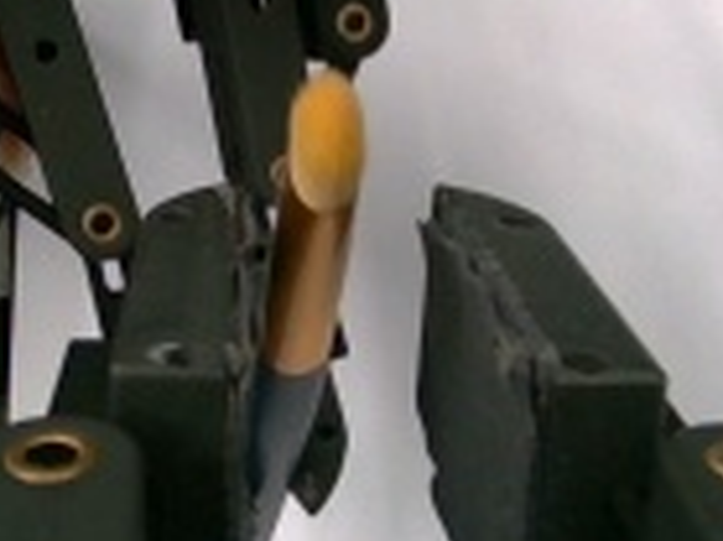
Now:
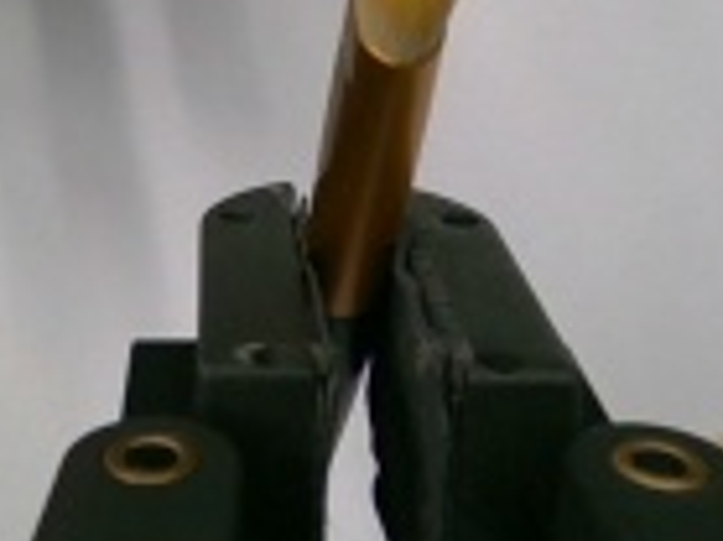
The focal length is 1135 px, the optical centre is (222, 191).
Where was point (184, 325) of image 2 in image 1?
hidden
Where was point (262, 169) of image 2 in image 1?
hidden
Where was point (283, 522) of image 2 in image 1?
on the gripper
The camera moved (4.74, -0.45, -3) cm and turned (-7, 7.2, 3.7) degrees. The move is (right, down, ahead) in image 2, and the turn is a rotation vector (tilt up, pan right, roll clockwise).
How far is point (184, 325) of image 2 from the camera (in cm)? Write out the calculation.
In image 1: hidden, so can't triangulate
Depth by eye ≈ 27.6 cm
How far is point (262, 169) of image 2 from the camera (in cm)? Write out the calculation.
In image 1: hidden, so can't triangulate
Depth by eye ≈ 29.6 cm
